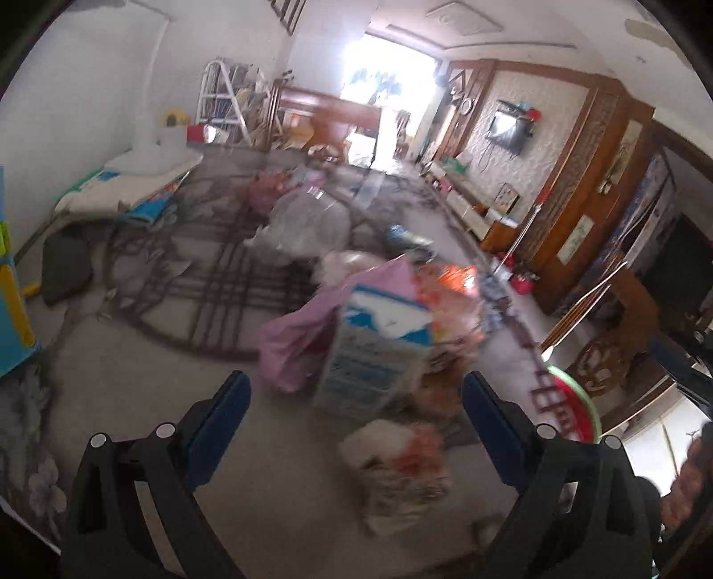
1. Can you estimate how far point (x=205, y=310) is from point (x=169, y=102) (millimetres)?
881 millimetres
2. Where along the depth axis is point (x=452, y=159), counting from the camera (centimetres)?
339.6 centimetres
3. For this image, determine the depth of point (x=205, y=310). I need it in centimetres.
24.2 centimetres
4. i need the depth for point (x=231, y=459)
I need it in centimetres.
15.8 centimetres
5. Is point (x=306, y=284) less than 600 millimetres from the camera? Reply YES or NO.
YES
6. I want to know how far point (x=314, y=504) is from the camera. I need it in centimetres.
15.3 centimetres
